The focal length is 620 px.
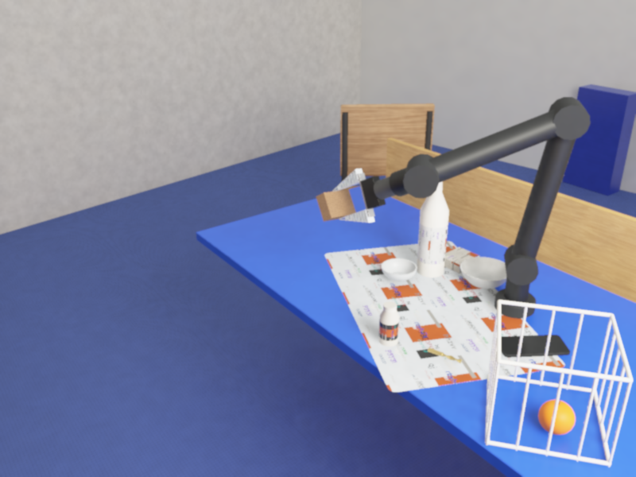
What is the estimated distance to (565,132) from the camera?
1322 mm

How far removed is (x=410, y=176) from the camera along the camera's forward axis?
4.323 feet

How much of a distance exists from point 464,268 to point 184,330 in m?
1.418

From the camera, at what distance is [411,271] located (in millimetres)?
1724

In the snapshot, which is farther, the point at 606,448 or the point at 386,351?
the point at 386,351

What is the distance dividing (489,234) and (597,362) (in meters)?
0.785

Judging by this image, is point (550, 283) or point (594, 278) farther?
point (594, 278)

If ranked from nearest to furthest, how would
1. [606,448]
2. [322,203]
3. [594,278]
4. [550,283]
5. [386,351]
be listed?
1. [606,448]
2. [386,351]
3. [322,203]
4. [550,283]
5. [594,278]

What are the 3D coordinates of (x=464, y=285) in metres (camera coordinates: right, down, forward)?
(0.396, 0.128, 1.676)

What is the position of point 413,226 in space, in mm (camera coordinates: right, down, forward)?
(310, -38, 2027)

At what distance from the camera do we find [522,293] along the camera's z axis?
59.74 inches

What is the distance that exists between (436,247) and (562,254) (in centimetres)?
46.6

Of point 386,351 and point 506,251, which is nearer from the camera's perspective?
point 386,351

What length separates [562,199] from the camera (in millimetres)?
1829

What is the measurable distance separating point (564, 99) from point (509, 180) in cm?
63.6

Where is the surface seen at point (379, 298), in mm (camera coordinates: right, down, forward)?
(161, 157, 1621)

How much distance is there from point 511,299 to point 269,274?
653 millimetres

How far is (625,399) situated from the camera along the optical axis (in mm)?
1032

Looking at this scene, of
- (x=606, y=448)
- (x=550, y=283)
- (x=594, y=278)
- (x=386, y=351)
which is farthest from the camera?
(x=594, y=278)

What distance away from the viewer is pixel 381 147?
2853mm

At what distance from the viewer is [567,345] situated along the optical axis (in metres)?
1.426

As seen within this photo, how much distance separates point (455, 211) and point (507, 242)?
236mm

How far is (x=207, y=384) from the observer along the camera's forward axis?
2.351m
